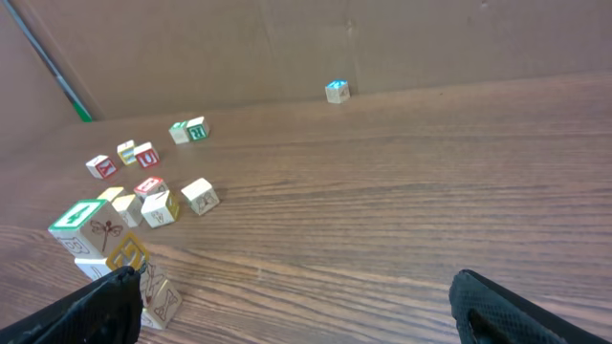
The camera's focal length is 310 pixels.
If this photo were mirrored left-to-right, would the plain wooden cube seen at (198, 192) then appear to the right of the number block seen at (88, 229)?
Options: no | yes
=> no
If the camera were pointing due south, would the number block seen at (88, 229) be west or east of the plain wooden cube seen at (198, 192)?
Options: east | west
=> east
